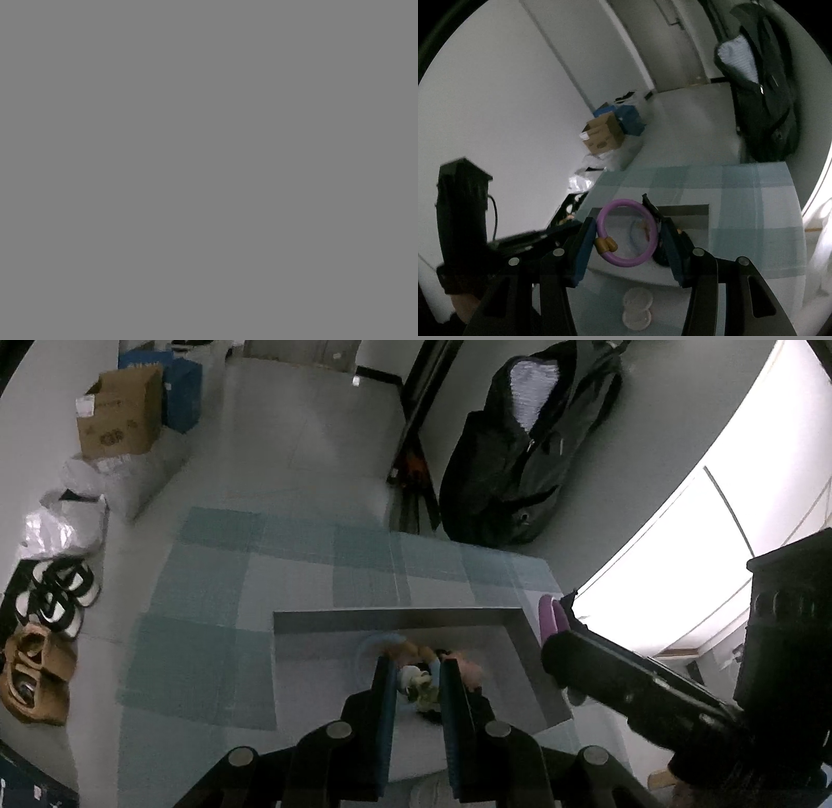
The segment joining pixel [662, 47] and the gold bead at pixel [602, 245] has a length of 250.5 cm.
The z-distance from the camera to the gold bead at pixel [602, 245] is 10.5 cm.
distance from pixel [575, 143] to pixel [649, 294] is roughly 118.3 cm
